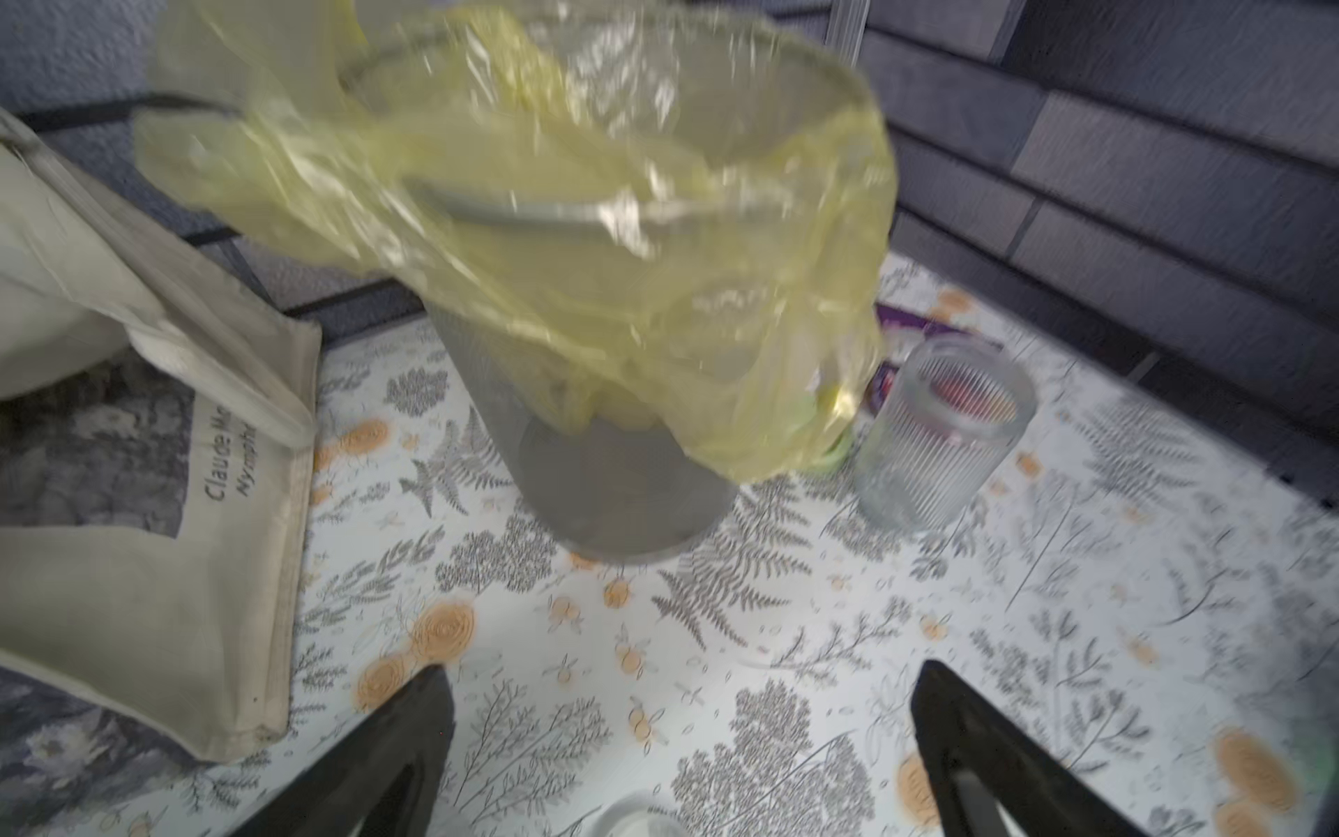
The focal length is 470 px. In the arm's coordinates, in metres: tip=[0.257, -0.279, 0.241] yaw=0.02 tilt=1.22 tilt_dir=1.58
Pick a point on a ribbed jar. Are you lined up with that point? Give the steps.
Ribbed jar: at (941, 436)
Where the gripper would land if lowered straight down: (664, 811)
Offset right in the image ~ 0.164 m
Offset up in the image ~ 0.160 m
Image right, in the arm's axes = (cos(yaw), sin(yaw)) = (cos(0.02), sin(0.02)) = (1.000, 0.020)
Image up, in the arm's axes = (-sin(yaw), cos(yaw)) = (-0.020, 1.000)
Move = offset right * image right + offset up * image up = 0.164 * (1.000, 0.020) + 0.160 * (-0.020, 1.000) = (0.161, 0.163) m
New position = tip + move = (0.257, -0.279) + (0.161, 0.163) = (0.418, -0.116) m
Length of the move = sqrt(0.161**2 + 0.163**2) = 0.229 m
Lined up (within 0.02 m)? 0.229 >= 0.02, so no
